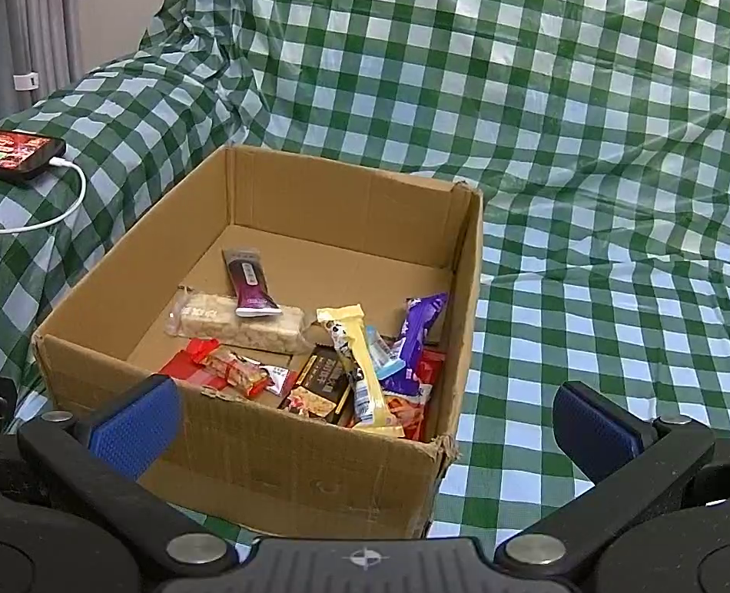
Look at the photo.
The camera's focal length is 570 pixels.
I need the actual distance from the point at (267, 262) to the point at (172, 230), not the on-screen one. (in centimetres) 11.7 cm
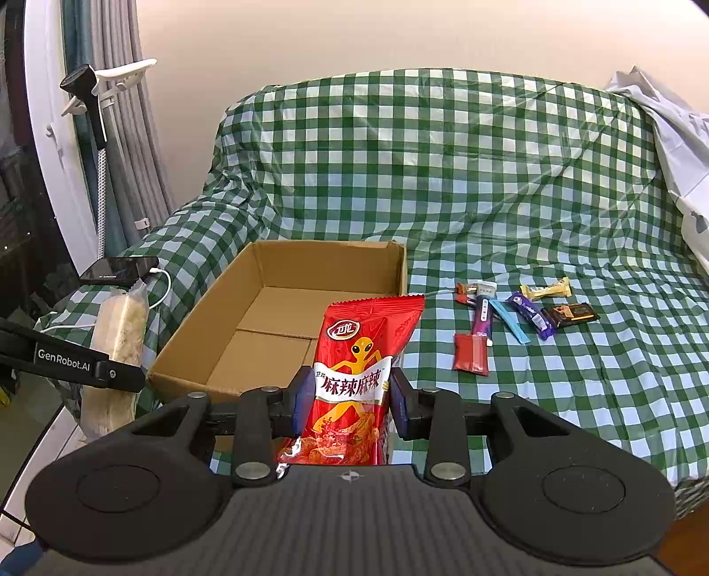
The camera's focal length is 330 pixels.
I need the actual distance from the point at (217, 352) to the point at (373, 227), not the on-screen one. (in centimetres) 45.4 cm
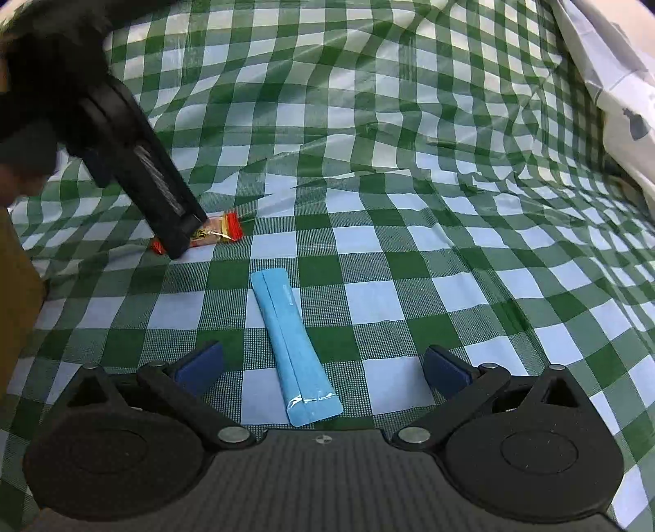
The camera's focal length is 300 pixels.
I need the actual distance from the point at (222, 180) to the point at (105, 302), not the on-screen one. (in centimetres) 16.7 cm
